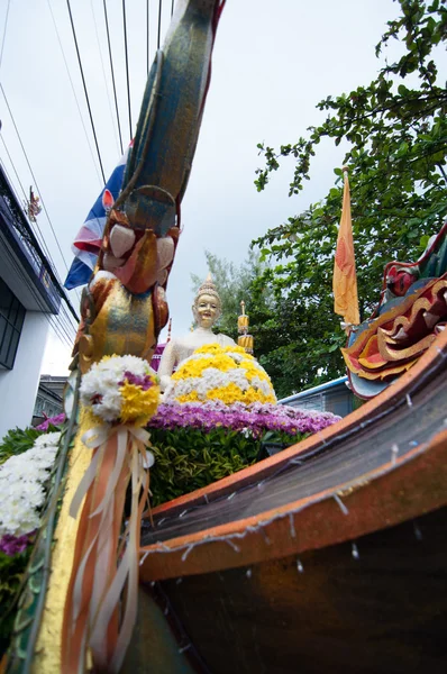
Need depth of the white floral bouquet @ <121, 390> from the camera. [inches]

about 51.7 inches

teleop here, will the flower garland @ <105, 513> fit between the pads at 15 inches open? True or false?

true

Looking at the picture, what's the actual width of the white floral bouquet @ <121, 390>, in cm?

about 21.7 centimetres

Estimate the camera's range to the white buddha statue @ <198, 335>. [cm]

about 337.2 centimetres

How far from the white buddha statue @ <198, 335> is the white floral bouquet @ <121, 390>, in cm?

about 206.7 centimetres

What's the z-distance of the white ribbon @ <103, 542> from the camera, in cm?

about 118.2 centimetres

